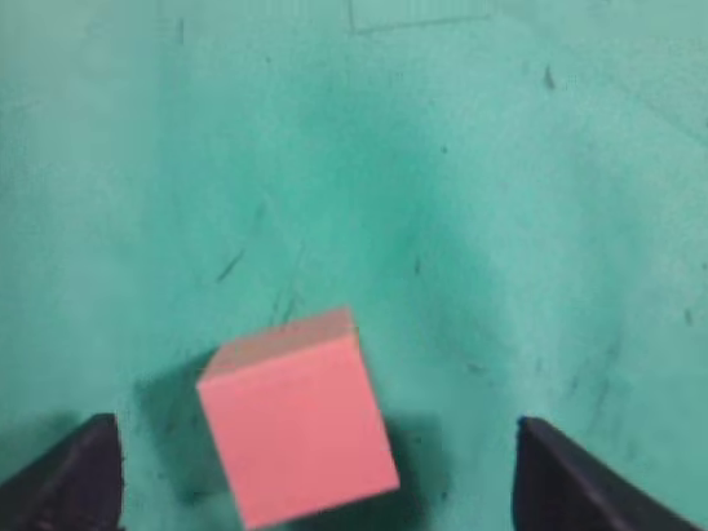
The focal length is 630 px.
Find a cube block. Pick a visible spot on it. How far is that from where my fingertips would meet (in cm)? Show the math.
Where the fingertips would meet: at (314, 415), depth ≈ 12.1 cm
Cube block: at (300, 421), depth ≈ 11.3 cm
Ahead = object depth − fingertip depth = 11.3 − 12.1 = -0.8 cm
Right of the fingertips ≈ -0.2 cm
Down from the fingertips ≈ -0.1 cm
Straight-line distance = √(ahead² + right² + down²) = √((-0.8)² + (-0.2)² + (-0.1)²) = 0.8 cm
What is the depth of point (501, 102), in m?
0.136
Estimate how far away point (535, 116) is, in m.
0.136
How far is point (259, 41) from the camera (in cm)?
13.5
